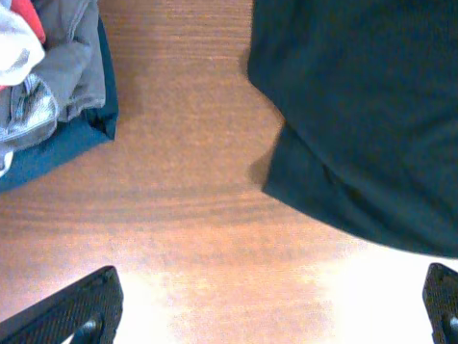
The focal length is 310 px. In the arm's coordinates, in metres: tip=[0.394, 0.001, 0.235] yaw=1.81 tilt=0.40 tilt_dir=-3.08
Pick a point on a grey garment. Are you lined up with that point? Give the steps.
Grey garment: at (61, 90)
Spot straight below the gripper: (257, 187)
Offset right in the image ≈ -0.152 m
Offset up in the image ≈ 0.086 m
Image right, in the arm's axes = (cos(yaw), sin(yaw)) = (cos(1.81), sin(1.81)) = (-0.237, 0.972)
Image up, in the arm's axes = (-sin(yaw), cos(yaw)) = (-0.972, -0.237)
Move = offset right × image right + offset up × image up = -0.152 × (-0.237, 0.972) + 0.086 × (-0.972, -0.237) = (-0.048, -0.168) m
Goal = tip + move = (0.394, 0.001) + (-0.048, -0.168) = (0.346, -0.167) m
Length of the move = √((-0.048)² + (-0.168)²) = 0.175 m
Lined up (within 0.02 m)? 0.175 ≥ 0.02, so no
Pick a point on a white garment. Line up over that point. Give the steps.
White garment: at (6, 50)
Spot straight below the gripper: (257, 187)
Offset right in the image ≈ -0.175 m
Offset up in the image ≈ 0.109 m
Image right, in the arm's axes = (cos(yaw), sin(yaw)) = (cos(1.81), sin(1.81)) = (-0.237, 0.972)
Image up, in the arm's axes = (-sin(yaw), cos(yaw)) = (-0.972, -0.237)
Move = offset right × image right + offset up × image up = -0.175 × (-0.237, 0.972) + 0.109 × (-0.972, -0.237) = (-0.064, -0.196) m
Goal = tip + move = (0.394, 0.001) + (-0.064, -0.196) = (0.330, -0.195) m
Length of the move = √((-0.064)² + (-0.196)²) = 0.206 m
Lined up before the move (within 0.02 m)? 0.206 ≥ 0.02, so no
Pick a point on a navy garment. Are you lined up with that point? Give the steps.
Navy garment: at (89, 130)
Spot straight below the gripper: (257, 187)
Offset right in the image ≈ -0.151 m
Offset up in the image ≈ 0.057 m
Image right, in the arm's axes = (cos(yaw), sin(yaw)) = (cos(1.81), sin(1.81)) = (-0.237, 0.972)
Image up, in the arm's axes = (-sin(yaw), cos(yaw)) = (-0.972, -0.237)
Move = offset right × image right + offset up × image up = -0.151 × (-0.237, 0.972) + 0.057 × (-0.972, -0.237) = (-0.020, -0.160) m
Goal = tip + move = (0.394, 0.001) + (-0.020, -0.160) = (0.374, -0.159) m
Length of the move = √((-0.020)² + (-0.160)²) = 0.161 m
Lined up (within 0.02 m)? 0.161 ≥ 0.02, so no
